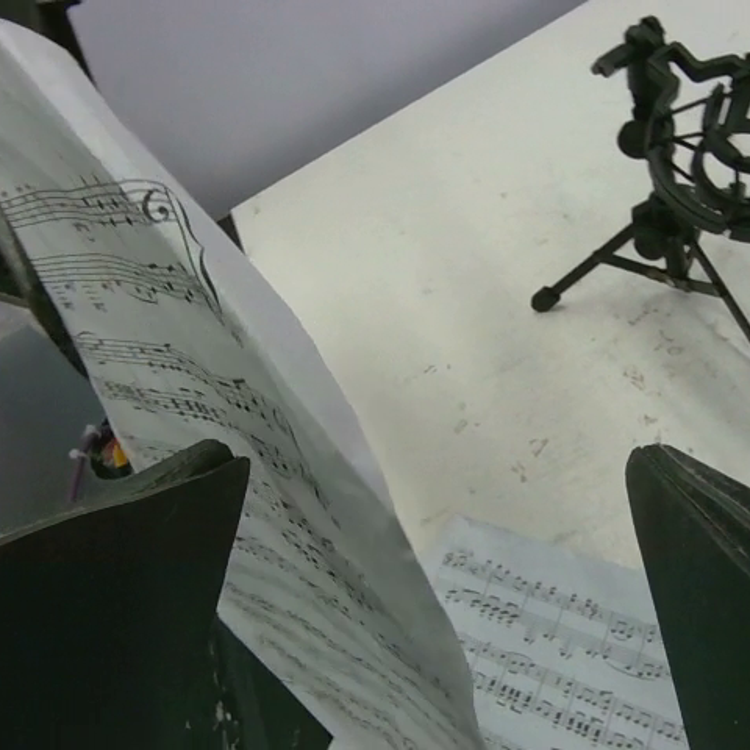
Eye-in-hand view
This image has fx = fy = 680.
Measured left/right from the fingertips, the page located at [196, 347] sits 2in to the left.
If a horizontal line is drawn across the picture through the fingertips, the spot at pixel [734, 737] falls below it.
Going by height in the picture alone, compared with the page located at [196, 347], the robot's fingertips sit lower.
